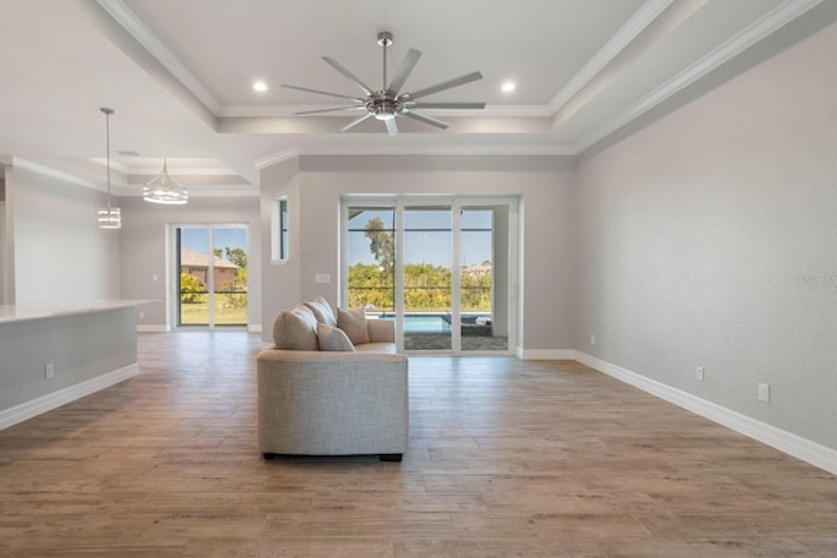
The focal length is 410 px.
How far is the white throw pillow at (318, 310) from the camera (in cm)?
394.9
